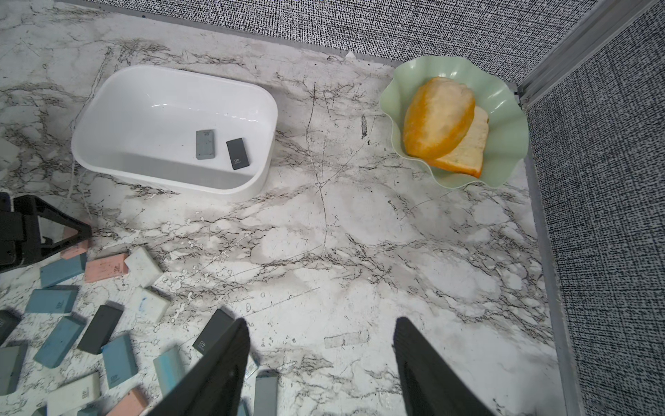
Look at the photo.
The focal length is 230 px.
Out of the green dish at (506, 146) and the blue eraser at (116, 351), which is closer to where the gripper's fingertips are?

blue eraser

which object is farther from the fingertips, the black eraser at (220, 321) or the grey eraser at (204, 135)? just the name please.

grey eraser

